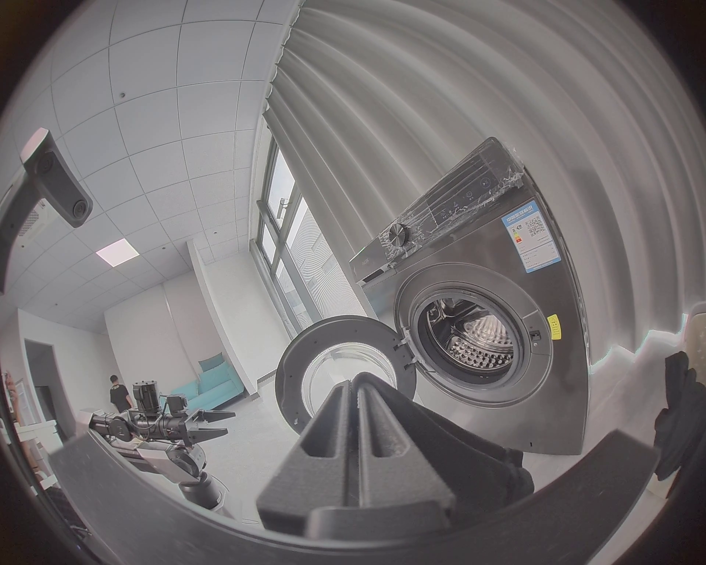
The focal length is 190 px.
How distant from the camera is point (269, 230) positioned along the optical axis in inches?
117.60

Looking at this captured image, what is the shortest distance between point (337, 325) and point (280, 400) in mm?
296

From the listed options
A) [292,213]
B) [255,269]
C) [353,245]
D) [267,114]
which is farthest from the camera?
[255,269]

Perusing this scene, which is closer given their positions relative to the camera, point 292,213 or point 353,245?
point 353,245

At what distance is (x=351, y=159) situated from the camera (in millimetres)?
1017

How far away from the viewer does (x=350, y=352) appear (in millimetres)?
551

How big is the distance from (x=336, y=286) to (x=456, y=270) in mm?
1905

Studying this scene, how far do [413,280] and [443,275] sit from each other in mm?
93

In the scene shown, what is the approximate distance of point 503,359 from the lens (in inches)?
17.83

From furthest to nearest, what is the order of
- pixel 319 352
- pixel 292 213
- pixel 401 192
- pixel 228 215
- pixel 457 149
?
pixel 228 215
pixel 292 213
pixel 401 192
pixel 457 149
pixel 319 352

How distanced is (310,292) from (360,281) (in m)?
2.289

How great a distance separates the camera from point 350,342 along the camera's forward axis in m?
0.567

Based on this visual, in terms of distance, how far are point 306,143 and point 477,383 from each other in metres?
1.722

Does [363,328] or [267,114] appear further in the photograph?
[267,114]

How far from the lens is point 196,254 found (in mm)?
2770

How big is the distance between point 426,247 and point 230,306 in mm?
4157

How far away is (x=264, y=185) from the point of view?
263.7cm

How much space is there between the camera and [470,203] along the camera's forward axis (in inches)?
11.80

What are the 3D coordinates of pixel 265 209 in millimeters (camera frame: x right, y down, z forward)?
(-1477, -1213, 2936)

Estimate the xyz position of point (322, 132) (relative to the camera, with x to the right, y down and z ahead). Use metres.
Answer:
(-0.207, -1.005, 1.078)

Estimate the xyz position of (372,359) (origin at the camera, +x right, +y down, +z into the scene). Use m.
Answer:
(0.058, 0.233, 0.545)

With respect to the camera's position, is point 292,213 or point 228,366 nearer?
point 292,213

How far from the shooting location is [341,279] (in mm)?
2112
